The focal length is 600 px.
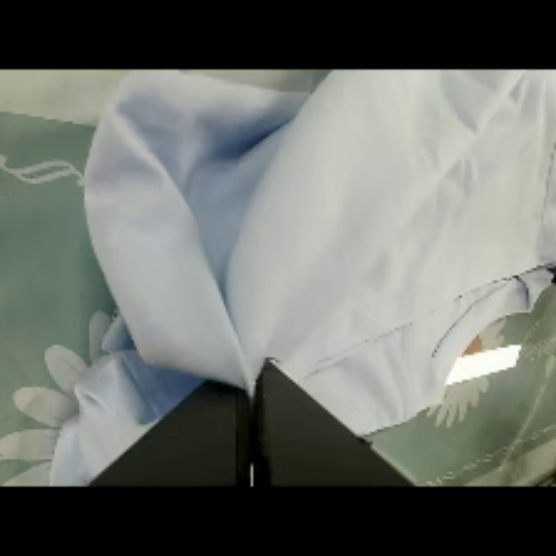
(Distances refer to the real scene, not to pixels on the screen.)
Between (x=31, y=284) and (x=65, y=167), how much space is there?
46mm

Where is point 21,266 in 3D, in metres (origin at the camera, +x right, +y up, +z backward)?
(-0.088, 0.008, -0.222)

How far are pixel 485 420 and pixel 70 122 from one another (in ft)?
1.520

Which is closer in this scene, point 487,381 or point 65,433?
point 65,433

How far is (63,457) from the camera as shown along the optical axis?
24.6cm

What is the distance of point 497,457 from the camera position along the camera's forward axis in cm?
58.7

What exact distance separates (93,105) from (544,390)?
22.53 inches

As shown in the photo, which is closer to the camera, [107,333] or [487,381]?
[107,333]

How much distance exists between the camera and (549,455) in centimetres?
69.4

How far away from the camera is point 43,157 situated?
0.711ft

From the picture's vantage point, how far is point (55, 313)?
0.774 feet

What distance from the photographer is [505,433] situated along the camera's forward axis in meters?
0.584

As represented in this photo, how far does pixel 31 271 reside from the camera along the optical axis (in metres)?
0.225

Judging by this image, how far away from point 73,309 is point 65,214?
0.039m

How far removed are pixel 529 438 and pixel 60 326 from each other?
55.8 cm

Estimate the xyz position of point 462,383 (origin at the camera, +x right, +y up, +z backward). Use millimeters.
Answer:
(169, -80, -494)

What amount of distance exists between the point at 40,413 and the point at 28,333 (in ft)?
0.117

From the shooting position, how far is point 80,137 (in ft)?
0.736

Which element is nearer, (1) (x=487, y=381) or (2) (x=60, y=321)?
(2) (x=60, y=321)

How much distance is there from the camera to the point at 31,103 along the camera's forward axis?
0.209 m

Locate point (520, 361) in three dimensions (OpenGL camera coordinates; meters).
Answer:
(0.247, -0.070, -0.564)
